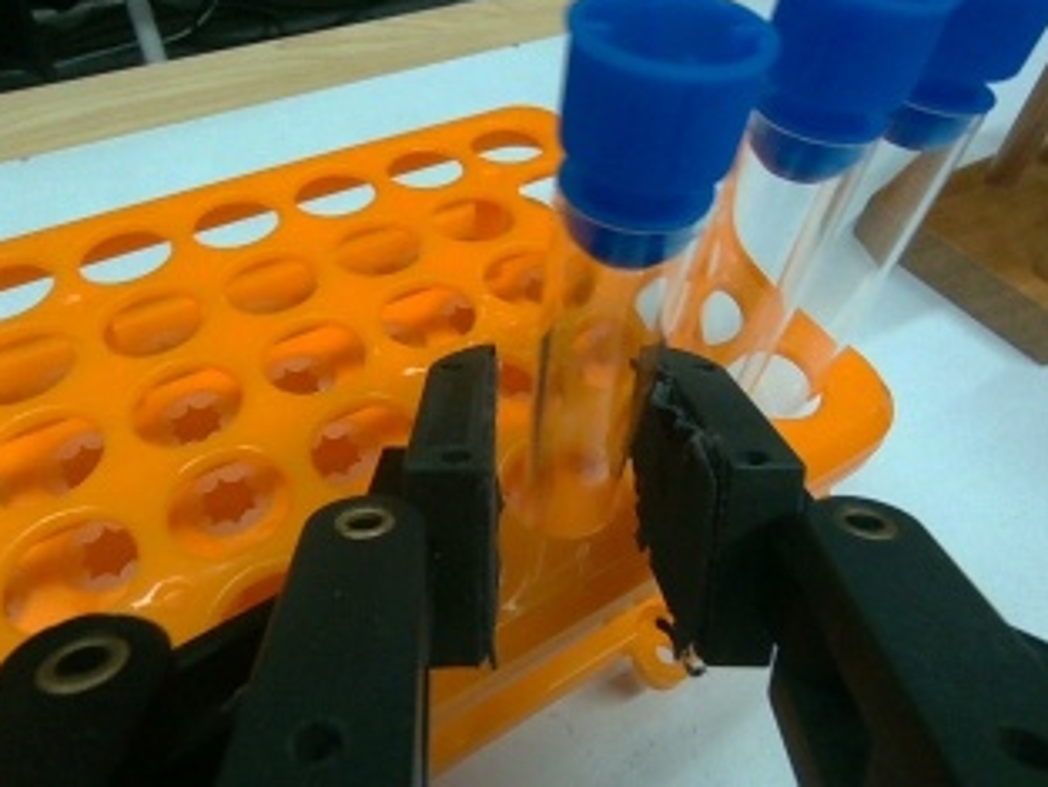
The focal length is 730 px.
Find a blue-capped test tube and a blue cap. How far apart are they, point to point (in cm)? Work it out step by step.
Blue-capped test tube: pixel (667, 82), depth ≈ 4.6 cm
Blue cap: pixel (627, 159), depth ≈ 5.1 cm
Difference in the image plane ≈ 0.4 cm
Depth difference = 5.1 − 4.6 = 0.5 cm
Distance = √(difference in the image plane² + depth difference²) = √(0.4² + 0.5²) = 0.6 cm
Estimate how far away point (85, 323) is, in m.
0.134
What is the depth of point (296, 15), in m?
1.792
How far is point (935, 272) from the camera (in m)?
0.221
